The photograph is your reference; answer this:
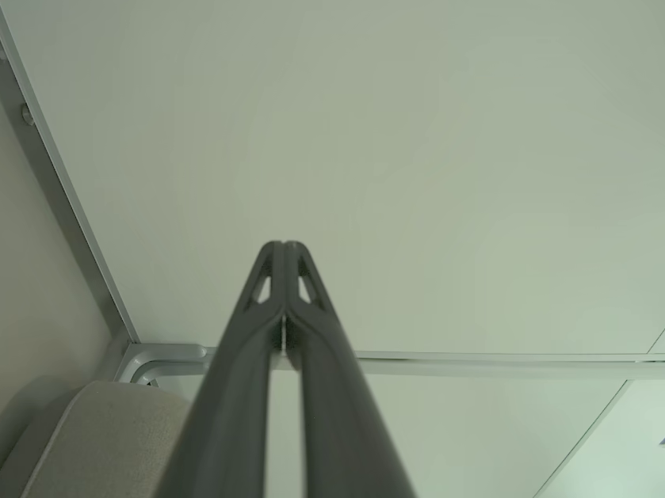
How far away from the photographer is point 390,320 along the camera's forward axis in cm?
82.4

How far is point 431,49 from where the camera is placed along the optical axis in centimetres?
50.3

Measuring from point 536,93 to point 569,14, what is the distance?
94 millimetres

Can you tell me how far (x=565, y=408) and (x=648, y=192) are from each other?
58.8 centimetres

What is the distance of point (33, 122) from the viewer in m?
0.542

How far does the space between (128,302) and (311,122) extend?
543mm

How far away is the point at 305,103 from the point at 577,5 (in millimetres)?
343

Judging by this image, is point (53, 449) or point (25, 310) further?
point (25, 310)

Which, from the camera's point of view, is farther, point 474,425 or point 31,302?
point 474,425

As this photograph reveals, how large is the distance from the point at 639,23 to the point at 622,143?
0.526 ft

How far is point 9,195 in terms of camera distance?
1.809 feet

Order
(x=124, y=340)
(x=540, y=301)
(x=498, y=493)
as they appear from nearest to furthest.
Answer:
(x=540, y=301), (x=124, y=340), (x=498, y=493)

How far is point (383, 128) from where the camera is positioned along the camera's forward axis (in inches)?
22.38

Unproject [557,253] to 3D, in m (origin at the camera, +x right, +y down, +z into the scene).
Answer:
(0.377, 0.007, 0.709)

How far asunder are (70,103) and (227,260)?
36.6cm

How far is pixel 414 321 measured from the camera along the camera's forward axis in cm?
82.5

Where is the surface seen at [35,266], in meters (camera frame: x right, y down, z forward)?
(-0.529, 0.033, 0.616)

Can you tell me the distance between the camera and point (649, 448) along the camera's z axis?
108.0 centimetres

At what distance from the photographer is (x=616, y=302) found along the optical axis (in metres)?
0.792

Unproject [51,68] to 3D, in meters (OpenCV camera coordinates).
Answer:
(-0.399, -0.260, 0.480)

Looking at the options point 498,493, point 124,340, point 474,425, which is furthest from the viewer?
point 498,493

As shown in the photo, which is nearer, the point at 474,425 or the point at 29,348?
the point at 29,348

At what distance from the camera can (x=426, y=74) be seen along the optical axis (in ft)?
1.713
